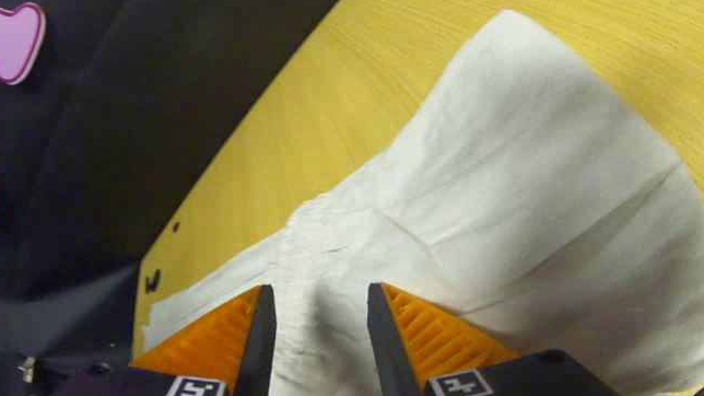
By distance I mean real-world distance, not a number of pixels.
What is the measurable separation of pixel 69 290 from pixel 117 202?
1.056 ft

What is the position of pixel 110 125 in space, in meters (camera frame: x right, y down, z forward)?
(-0.344, -0.106, 0.404)

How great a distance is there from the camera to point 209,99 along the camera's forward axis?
0.462m

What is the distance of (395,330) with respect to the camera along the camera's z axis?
114 mm

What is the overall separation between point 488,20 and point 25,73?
53.3cm

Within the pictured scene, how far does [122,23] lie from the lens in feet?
1.016

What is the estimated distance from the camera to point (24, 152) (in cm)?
34.7

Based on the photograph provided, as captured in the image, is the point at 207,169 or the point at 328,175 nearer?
the point at 328,175

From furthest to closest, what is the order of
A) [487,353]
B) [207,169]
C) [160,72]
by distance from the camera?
[207,169] → [160,72] → [487,353]

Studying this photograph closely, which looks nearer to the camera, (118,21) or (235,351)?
(235,351)

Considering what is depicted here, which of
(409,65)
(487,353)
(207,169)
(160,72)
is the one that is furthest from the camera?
(207,169)

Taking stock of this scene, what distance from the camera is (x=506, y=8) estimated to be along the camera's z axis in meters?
0.210

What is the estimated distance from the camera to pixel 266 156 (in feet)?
1.330

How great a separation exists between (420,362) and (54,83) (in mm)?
511

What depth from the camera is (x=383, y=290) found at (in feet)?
0.472

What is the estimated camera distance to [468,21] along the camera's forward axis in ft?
0.777

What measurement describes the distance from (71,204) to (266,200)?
39.3 centimetres

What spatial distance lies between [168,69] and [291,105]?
183mm

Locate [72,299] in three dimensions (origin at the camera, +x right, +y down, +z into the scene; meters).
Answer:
(-0.601, 0.299, 0.573)

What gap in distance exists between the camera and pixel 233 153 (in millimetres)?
489

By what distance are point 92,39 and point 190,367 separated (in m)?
0.444

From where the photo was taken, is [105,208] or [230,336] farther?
[105,208]

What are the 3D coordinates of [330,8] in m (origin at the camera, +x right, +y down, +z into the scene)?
(-0.024, -0.312, 0.441)
